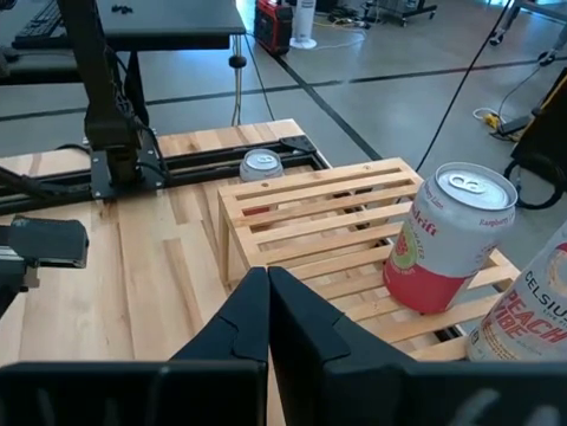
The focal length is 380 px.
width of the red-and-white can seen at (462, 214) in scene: 6 centimetres
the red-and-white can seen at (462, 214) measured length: 13 centimetres
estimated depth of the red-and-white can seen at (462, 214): 26 centimetres
